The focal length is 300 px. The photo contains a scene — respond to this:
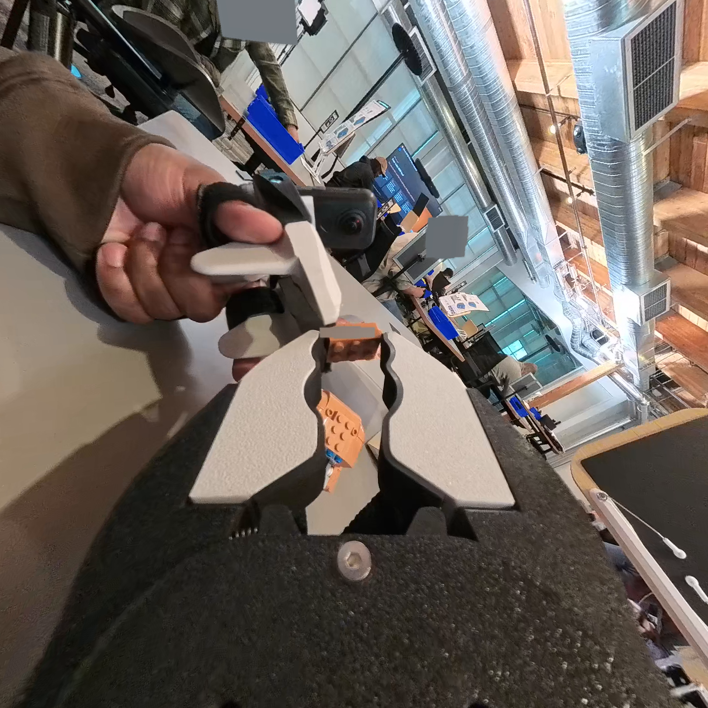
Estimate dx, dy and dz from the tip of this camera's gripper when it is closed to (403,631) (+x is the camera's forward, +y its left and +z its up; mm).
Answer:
(-102, -8, -48)

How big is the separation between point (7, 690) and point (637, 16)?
3235 mm

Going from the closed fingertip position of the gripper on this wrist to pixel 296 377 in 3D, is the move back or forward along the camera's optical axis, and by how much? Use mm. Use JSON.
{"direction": "back", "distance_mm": 47}

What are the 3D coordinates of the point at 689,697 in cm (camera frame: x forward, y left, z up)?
(113.3, -127.8, -131.0)

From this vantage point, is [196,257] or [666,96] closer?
[196,257]

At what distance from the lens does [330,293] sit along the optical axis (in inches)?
5.05

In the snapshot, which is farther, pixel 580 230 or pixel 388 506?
pixel 580 230

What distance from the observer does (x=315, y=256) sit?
5.27 inches

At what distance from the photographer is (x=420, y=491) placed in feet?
0.22

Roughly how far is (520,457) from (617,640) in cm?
3.3

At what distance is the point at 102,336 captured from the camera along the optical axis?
0.17 meters

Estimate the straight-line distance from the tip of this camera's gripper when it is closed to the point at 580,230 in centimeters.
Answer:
584.5

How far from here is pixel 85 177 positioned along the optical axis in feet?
0.54

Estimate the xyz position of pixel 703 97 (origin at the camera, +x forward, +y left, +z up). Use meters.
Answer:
(2.172, -2.552, 1.873)

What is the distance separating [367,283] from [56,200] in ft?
7.67

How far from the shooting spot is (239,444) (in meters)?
0.07

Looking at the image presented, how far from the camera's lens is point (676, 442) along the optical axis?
1.443 ft

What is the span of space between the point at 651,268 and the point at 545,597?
474.5cm

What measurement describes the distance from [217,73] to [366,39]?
191.39 inches

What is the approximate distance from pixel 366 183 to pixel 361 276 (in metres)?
2.04

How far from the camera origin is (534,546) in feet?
0.18

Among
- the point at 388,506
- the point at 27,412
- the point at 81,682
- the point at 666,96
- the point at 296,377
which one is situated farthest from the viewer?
the point at 666,96

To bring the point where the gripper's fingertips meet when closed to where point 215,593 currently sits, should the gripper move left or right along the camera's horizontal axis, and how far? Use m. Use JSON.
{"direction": "left", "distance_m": 0.021}

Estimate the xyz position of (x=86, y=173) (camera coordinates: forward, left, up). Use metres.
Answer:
(0.163, 0.147, 0.099)

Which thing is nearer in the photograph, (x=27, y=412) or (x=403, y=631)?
(x=403, y=631)

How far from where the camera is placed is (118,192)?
0.543 ft

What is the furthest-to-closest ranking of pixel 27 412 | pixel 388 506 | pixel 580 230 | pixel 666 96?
pixel 580 230
pixel 666 96
pixel 388 506
pixel 27 412
